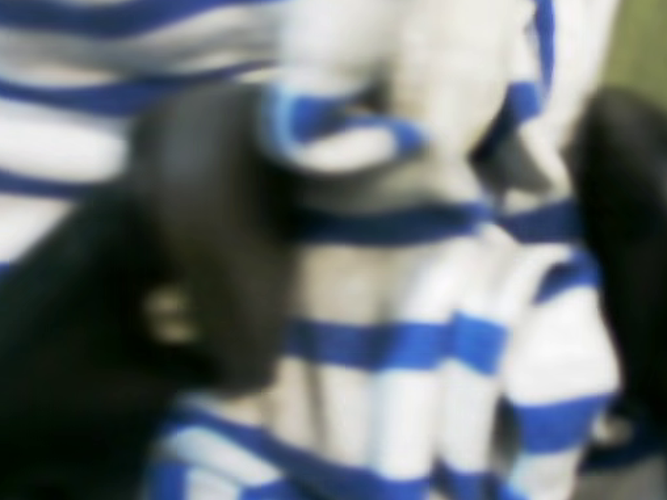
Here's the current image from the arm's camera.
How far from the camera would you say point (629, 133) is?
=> I'd say 83 mm.
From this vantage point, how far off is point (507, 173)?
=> Roughly 90 mm.
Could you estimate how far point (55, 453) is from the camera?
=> Its depth is about 80 mm.
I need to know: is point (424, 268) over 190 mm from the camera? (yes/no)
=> No.
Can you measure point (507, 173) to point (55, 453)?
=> Close to 60 mm.
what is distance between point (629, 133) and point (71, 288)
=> About 65 mm apart.
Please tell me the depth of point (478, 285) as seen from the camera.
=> 87 mm.
